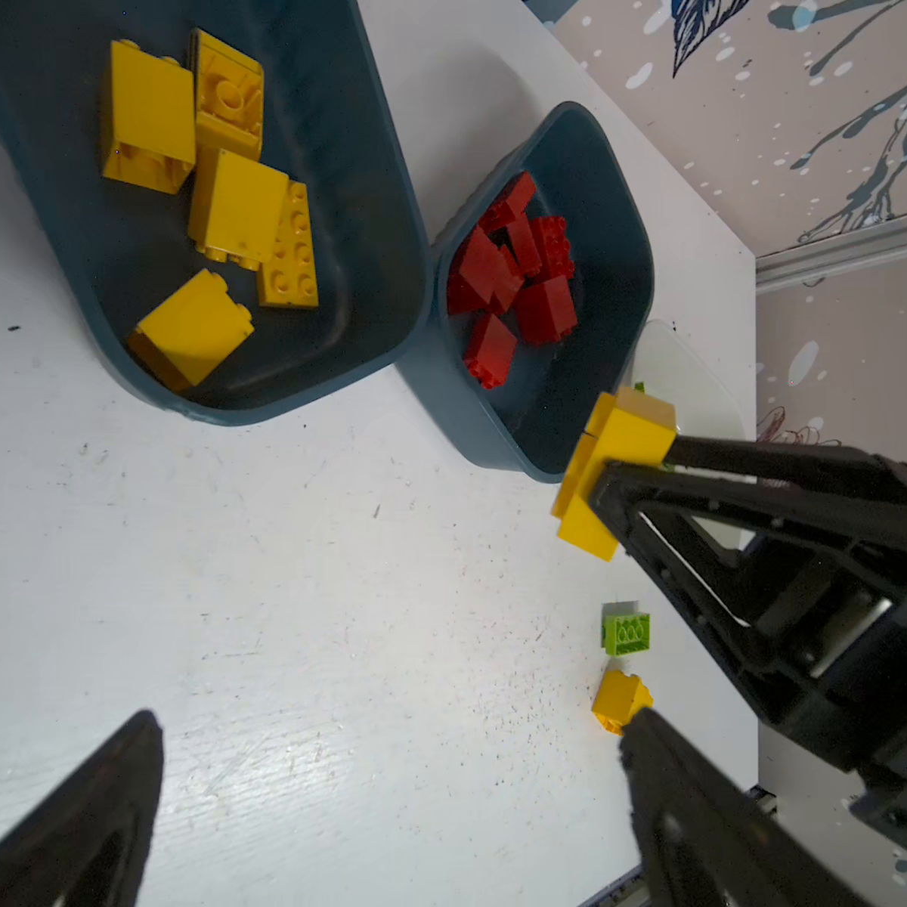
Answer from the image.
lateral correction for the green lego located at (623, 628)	0.21 meters right
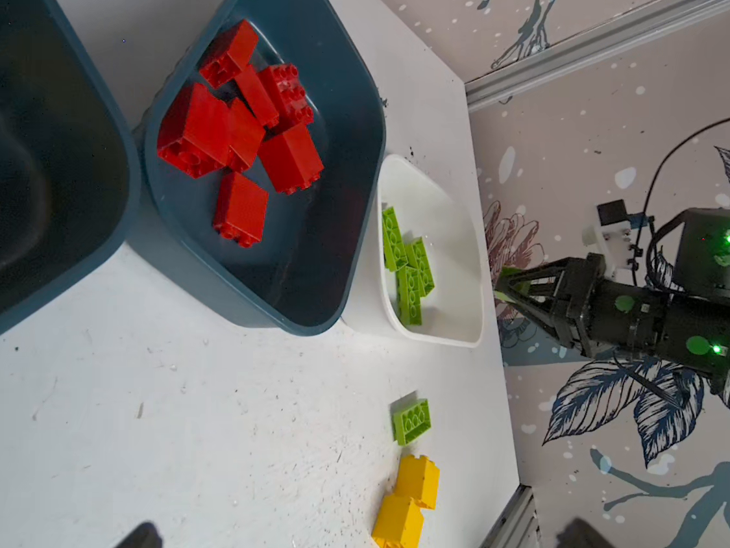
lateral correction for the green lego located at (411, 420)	0.06 meters right
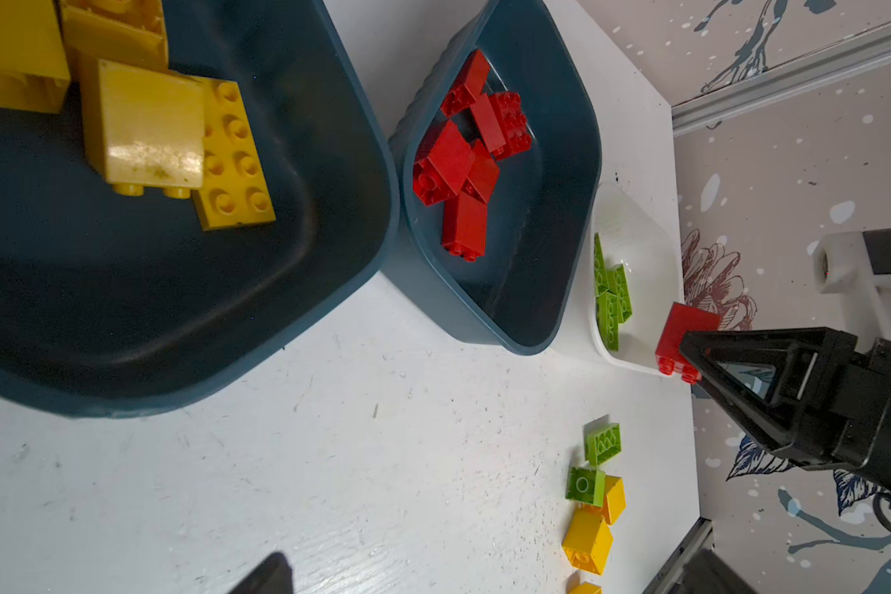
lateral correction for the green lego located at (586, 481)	0.10 meters right
